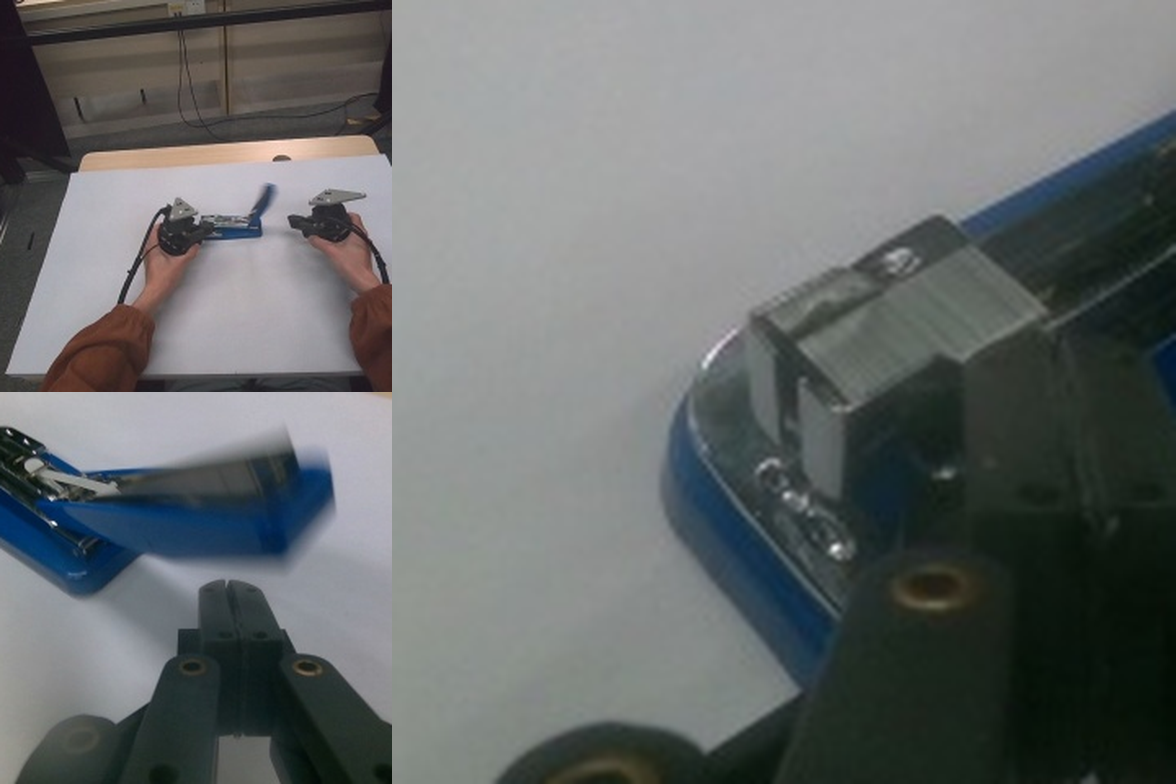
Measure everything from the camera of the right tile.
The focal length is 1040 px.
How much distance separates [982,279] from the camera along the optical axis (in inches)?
3.60

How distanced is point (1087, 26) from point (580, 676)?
0.146 meters

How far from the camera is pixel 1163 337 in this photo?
108mm

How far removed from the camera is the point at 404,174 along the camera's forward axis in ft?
0.572

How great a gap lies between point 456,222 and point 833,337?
0.294 feet

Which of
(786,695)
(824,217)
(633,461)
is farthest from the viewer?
(824,217)

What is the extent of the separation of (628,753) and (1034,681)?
28 millimetres

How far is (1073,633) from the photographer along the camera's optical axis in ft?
0.240

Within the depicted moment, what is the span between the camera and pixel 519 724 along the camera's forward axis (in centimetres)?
11.8

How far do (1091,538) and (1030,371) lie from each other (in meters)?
0.018

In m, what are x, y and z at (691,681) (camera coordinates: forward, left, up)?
(0.119, 0.010, -0.032)

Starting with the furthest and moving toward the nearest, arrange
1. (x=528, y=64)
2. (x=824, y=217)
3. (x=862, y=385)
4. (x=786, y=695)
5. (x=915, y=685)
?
(x=528, y=64) > (x=824, y=217) > (x=786, y=695) > (x=862, y=385) > (x=915, y=685)

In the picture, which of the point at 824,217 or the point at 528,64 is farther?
the point at 528,64

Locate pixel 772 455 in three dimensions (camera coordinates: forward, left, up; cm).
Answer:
(11.5, 0.1, -0.7)

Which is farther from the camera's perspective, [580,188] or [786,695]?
[580,188]

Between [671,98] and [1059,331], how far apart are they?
0.112 meters

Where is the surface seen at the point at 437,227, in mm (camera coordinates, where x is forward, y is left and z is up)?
(166, 51, 25)

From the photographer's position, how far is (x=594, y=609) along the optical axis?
0.412ft

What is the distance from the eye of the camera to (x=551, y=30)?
196 millimetres

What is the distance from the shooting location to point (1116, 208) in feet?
0.381

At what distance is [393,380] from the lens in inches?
5.86

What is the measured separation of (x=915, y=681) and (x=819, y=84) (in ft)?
0.462

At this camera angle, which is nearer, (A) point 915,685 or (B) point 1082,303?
(A) point 915,685
